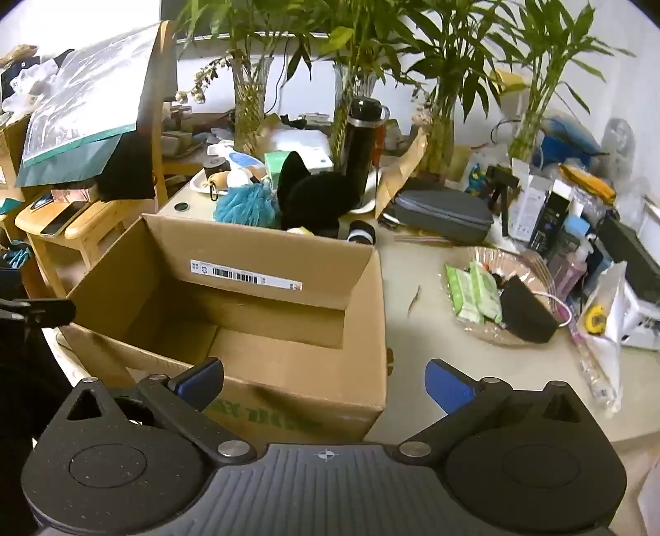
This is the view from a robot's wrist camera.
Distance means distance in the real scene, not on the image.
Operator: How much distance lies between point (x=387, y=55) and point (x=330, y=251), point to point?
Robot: Approx. 25.3 inches.
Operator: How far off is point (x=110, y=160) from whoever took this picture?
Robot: Approx. 23.7 inches.
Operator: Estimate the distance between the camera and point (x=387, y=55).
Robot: Approx. 23.9 inches.
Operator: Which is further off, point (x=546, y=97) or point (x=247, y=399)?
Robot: Point (x=546, y=97).
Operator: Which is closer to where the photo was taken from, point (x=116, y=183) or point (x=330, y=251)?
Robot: Point (x=330, y=251).
